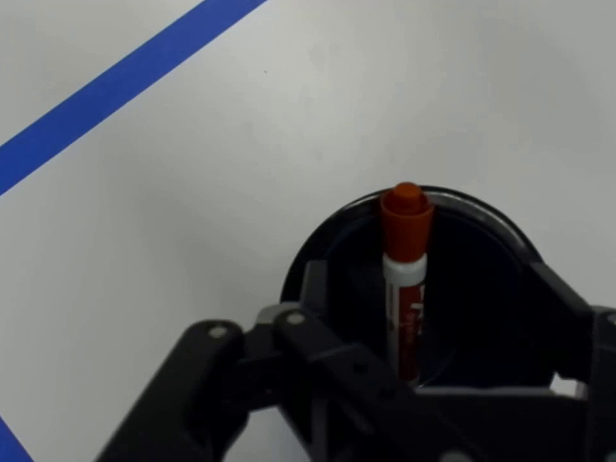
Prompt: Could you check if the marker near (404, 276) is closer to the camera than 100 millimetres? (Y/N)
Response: N

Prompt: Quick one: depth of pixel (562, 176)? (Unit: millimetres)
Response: 266 millimetres

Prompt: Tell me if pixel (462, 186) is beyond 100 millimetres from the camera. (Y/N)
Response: Y

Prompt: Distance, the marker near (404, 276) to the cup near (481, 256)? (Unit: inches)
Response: 1.5 inches

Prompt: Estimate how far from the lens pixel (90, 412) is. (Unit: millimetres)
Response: 252 millimetres

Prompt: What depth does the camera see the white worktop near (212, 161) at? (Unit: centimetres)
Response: 27.3 centimetres

